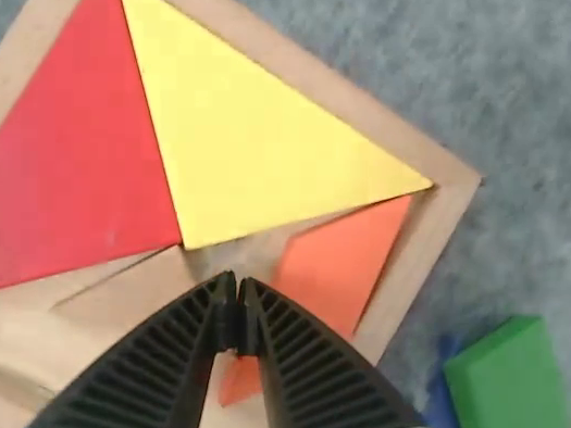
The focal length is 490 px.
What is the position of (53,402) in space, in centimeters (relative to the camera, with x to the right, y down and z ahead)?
(-4.0, 3.2, 8.3)

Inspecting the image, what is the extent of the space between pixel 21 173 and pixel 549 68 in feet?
0.501

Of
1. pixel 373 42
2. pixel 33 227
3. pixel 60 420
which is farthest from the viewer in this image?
pixel 373 42

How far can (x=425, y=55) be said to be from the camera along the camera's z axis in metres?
0.146

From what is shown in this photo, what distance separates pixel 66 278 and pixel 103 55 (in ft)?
0.191

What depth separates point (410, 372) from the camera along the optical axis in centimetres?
15.0

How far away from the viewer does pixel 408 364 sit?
15.0 cm

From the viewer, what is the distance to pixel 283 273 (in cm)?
13.4

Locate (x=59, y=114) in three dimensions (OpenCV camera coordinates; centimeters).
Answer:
(-5.6, -2.5, 12.0)

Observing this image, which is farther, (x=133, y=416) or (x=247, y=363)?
(x=247, y=363)

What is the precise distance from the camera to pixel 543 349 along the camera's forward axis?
0.148 meters

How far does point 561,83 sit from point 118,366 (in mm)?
148

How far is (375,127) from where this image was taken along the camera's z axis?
0.137 metres

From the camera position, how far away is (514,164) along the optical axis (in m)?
0.153

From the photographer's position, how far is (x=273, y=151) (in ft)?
0.430

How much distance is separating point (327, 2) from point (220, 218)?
68 mm

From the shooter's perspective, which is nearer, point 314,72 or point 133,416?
point 133,416

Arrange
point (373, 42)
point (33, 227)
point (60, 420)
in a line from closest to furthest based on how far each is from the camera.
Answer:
point (60, 420), point (33, 227), point (373, 42)

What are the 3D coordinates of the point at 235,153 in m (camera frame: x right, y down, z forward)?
(-0.013, -0.016, 0.129)

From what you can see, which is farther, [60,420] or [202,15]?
[202,15]

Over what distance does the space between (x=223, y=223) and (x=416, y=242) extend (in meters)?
0.055

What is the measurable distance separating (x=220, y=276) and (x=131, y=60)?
5.9 cm

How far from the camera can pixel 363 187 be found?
0.137 metres
